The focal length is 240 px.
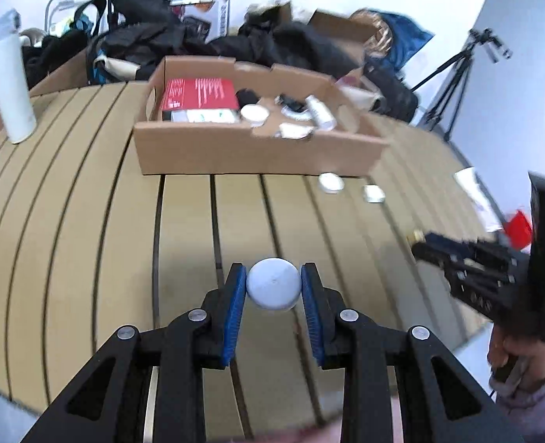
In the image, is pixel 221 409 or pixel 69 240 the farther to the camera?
pixel 69 240

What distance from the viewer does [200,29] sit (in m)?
0.598

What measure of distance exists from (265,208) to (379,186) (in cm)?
19.0

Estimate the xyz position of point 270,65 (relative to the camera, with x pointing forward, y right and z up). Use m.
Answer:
(0.424, -0.005, 0.322)

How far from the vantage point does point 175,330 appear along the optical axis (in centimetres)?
6.8

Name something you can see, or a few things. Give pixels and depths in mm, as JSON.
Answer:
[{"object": "open carton", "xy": [259, 151], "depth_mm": 249}, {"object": "red box", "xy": [196, 94], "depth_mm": 288}, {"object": "tripod", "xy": [458, 73], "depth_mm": 688}, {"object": "grey puck", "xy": [273, 289], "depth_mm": 112}, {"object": "tan slatted worktop", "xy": [79, 233], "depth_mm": 180}]

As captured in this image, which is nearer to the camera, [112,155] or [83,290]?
[83,290]

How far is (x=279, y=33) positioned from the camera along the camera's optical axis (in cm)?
38.5

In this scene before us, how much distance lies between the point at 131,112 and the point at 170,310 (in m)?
0.296

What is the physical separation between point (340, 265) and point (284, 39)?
1.484 ft

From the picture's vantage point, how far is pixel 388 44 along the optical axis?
671mm

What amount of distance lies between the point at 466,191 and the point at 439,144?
0.191 meters

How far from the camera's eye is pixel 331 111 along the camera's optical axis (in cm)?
39.1

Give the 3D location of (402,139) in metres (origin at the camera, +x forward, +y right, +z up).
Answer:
(0.472, 0.299, 0.183)

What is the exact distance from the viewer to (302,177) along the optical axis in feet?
0.983

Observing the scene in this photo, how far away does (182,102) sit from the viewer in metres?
0.270

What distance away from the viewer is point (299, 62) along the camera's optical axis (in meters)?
0.433

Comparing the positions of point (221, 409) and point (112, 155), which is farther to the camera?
point (112, 155)
